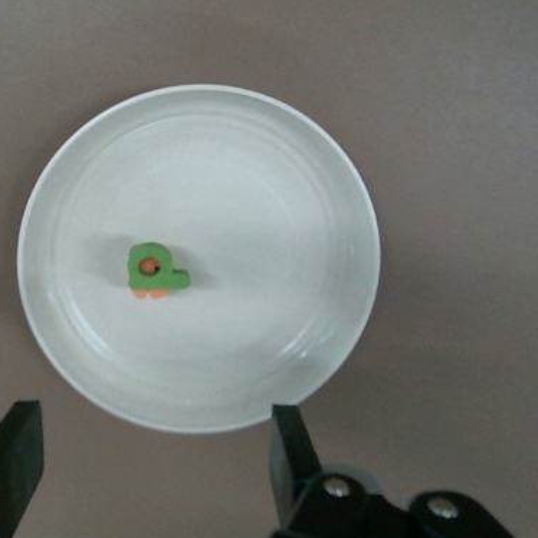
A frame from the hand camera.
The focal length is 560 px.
Figure out whether the plate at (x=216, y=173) lies left or right of the hand.

Right

tcp to the plate along the approach axis, how far
Round it.

~6 in

Determine the vertical component, in the gripper camera image, of the plate's offset from the gripper's pointing line. Round it.

3 in up

